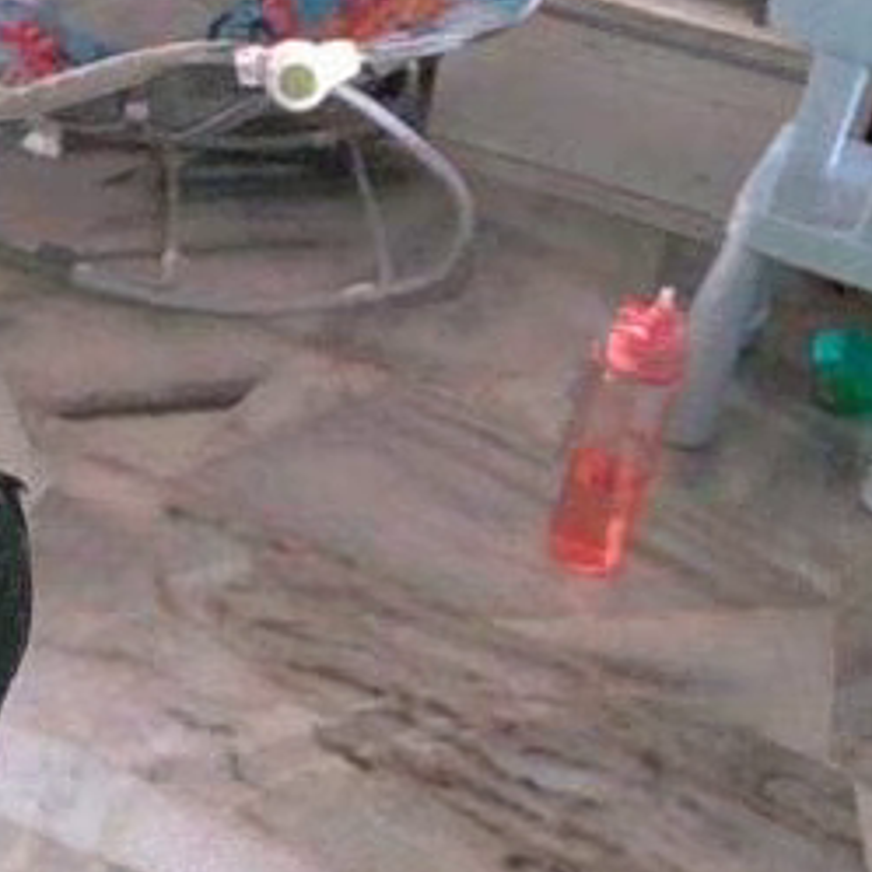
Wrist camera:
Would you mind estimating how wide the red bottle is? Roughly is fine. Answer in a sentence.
It measures about 8 cm.
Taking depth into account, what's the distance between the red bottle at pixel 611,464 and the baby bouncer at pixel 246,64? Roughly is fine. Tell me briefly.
About 56 cm.
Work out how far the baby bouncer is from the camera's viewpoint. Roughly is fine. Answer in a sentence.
The camera is 145 cm from the baby bouncer.
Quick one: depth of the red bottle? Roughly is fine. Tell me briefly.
Roughly 126 cm from the viewpoint.
